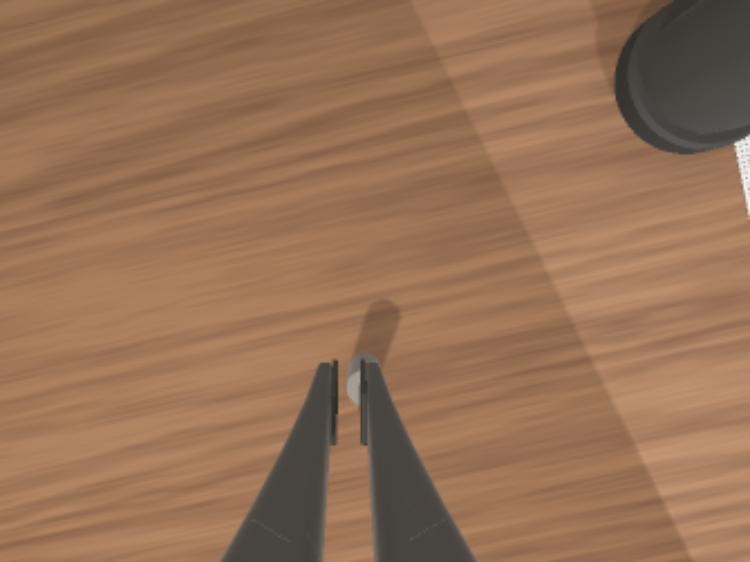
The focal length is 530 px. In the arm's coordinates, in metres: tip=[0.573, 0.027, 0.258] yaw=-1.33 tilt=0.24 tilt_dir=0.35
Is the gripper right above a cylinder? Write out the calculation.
Cylinder: at (354, 375)
Going straight down, the gripper lands at: (357, 294)
Offset right in the image ≈ -0.002 m
Offset up in the image ≈ -0.040 m
Image right, in the arm's axes = (cos(yaw), sin(yaw)) = (cos(-1.33), sin(-1.33)) = (0.238, -0.971)
Image up, in the arm's axes = (-sin(yaw), cos(yaw)) = (0.971, 0.238)
Move = offset right × image right + offset up × image up = -0.002 × (0.238, -0.971) + (-0.040) × (0.971, 0.238) = (-0.039, -0.008) m
Goal = tip + move = (0.573, 0.027) + (-0.039, -0.008) = (0.534, 0.019) m
Length of the move = √((-0.039)² + (-0.008)²) = 0.040 m
Lined up (within 0.02 m)? 0.040 ≥ 0.02, so no
